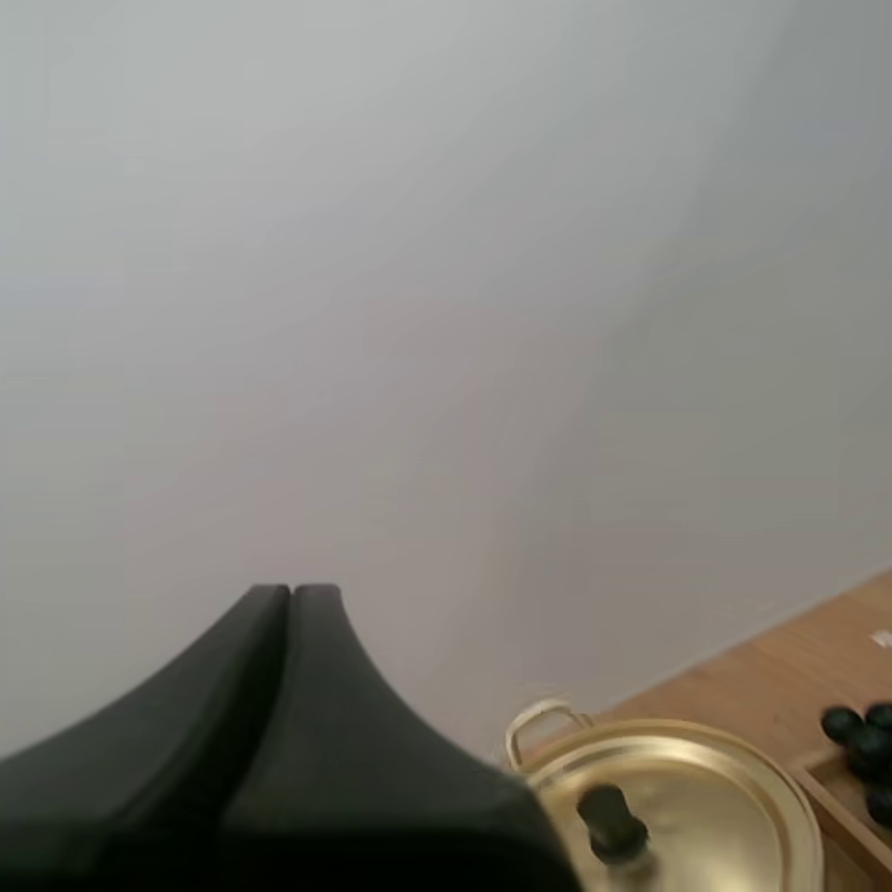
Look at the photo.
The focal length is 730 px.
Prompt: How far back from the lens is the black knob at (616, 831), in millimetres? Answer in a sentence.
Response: The camera sees the black knob at (616, 831) at a depth of 334 mm.

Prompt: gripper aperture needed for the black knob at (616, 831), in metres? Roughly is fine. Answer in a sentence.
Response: Width-wise, the black knob at (616, 831) comes in at 0.02 m.

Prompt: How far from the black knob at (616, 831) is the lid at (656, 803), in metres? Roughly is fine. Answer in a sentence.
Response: The straight-line distance between the lid at (656, 803) and the black knob at (616, 831) is 0.04 m.

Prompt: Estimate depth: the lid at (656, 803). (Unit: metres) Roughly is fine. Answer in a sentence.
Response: The lid at (656, 803) sits 0.36 m from the camera.

